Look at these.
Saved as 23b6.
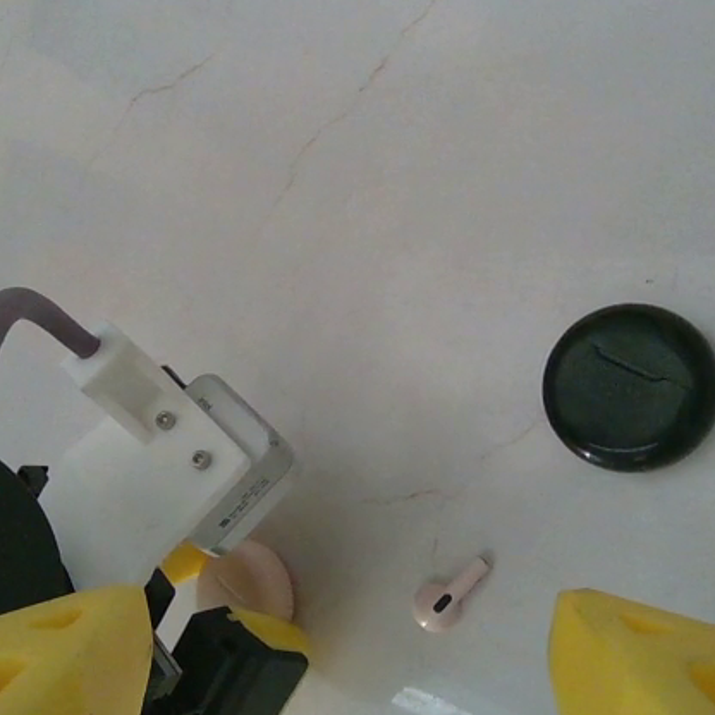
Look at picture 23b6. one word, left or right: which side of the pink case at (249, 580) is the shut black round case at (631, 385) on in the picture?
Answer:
right
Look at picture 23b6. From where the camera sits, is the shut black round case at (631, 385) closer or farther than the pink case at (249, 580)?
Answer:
closer
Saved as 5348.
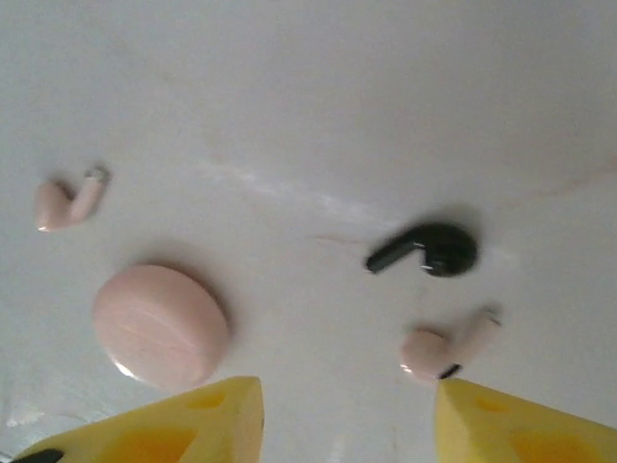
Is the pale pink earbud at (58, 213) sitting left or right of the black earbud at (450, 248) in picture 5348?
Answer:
left
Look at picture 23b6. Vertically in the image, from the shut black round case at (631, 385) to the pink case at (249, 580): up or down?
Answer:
down
